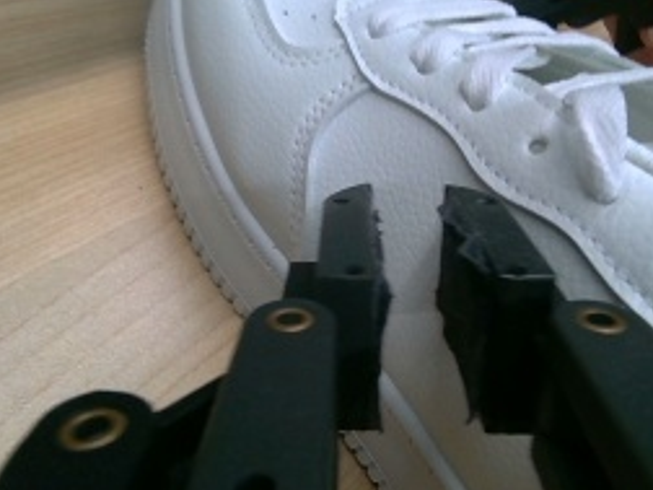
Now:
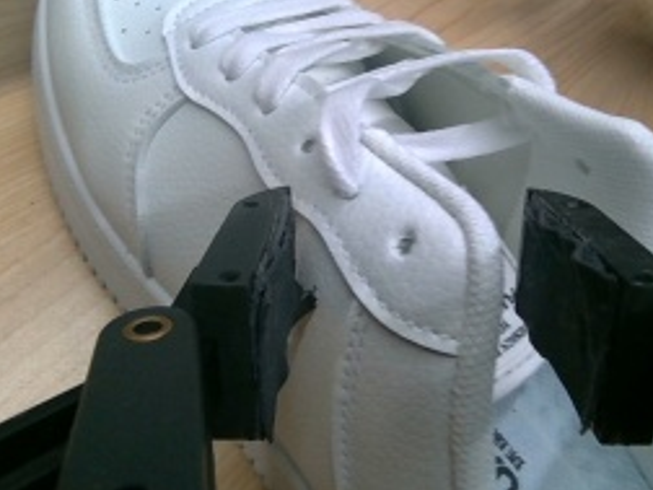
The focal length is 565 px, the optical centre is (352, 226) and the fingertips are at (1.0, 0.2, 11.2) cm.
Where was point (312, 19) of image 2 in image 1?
[484, 22]
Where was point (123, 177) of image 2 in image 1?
[289, 165]
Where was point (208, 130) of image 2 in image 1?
[398, 123]
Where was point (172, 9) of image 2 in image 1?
out of view
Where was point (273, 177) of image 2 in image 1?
[494, 176]
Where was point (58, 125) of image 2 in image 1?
[195, 106]
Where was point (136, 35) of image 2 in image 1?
[300, 18]
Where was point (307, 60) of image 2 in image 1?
[514, 61]
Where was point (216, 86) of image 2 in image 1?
[408, 78]
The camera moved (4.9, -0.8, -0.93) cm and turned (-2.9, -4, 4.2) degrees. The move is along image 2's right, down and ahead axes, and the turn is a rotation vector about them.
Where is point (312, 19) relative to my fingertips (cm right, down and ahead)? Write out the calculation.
Match in image 1: (484, 22)
Lens distortion: small
Corrected for the turn = (484, 22) rotated by (2.9, 4, -4.2) degrees = (512, -26)
Disparity in x = 512 - 312 = 200 px
Pixels from centre = 512 - 352 = 160 px
Depth = (focal length * move right - pixels from centre * move ahead) / disparity = (565 * 4.9 - 160 * (-0.93)) / 200 = (2768.5 - (-148.8)) / 200 = 2917.3 / 200 = 14.6 cm
Right of the camera = (x - centre x) * depth / focal length = (312 - 352) * 14.6 / 565 = -1.0 cm
Down from the camera = (y - centre y) * depth / focal length = (19 - 226) * 14.6 / 565 = -5.3 cm
From the fingertips = (right, down, depth) - fingertips = (-1.0, -5.3, 14.6) - (1.0, 0.2, 11.2) = (-2.0, -5.5, 3.4) cm
Between the fingers? no
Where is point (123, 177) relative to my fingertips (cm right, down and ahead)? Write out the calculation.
Match in image 1: (289, 165)
Lens distortion: small
Corrected for the turn = (289, 165) rotated by (2.9, 4, -4.2) degrees = (323, 140)
Disparity in x = 323 - 123 = 200 px
Pixels from centre = 323 - 352 = -29 px
Depth = (focal length * move right - pixels from centre * move ahead) / disparity = (565 * 4.9 - (-29) * (-0.93)) / 200 = (2768.5 - 26.97) / 200 = 2741.53 / 200 = 13.7 cm
Right of the camera = (x - centre x) * depth / focal length = (123 - 352) * 13.7 / 565 = -5.6 cm
Down from the camera = (y - centre y) * depth / focal length = (177 - 226) * 13.7 / 565 = -1.2 cm
From the fingertips = (right, down, depth) - fingertips = (-5.6, -1.2, 13.7) - (1.0, 0.2, 11.2) = (-6.6, -1.4, 2.5) cm
Between the fingers? no
